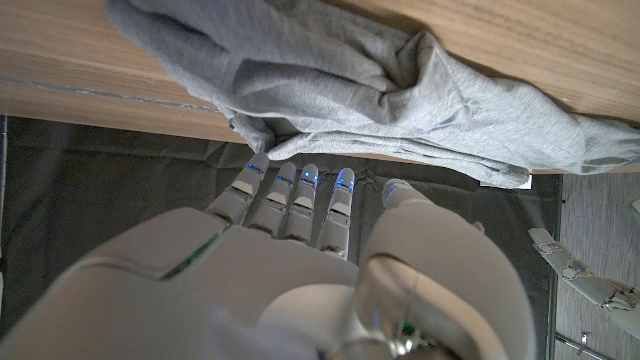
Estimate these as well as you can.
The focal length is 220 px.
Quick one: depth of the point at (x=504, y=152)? 253 millimeters
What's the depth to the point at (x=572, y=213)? 1416 millimeters
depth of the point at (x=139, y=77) 205 millimeters
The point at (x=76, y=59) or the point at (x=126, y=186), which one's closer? the point at (x=76, y=59)
